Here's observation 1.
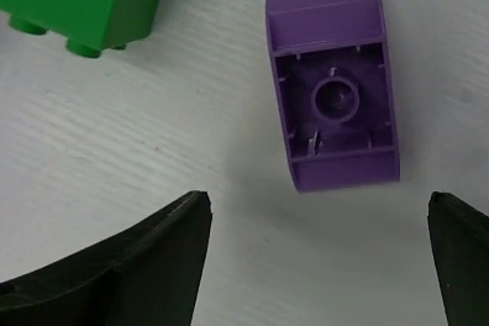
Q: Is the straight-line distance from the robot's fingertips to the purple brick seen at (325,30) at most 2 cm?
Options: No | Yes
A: No
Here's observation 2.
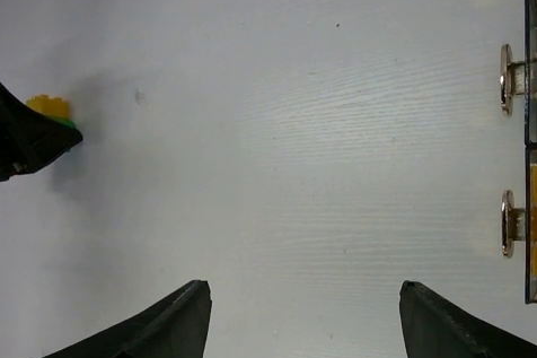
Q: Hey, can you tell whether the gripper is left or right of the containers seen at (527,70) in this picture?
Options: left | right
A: left
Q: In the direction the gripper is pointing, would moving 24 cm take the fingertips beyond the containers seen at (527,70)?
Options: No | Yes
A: Yes
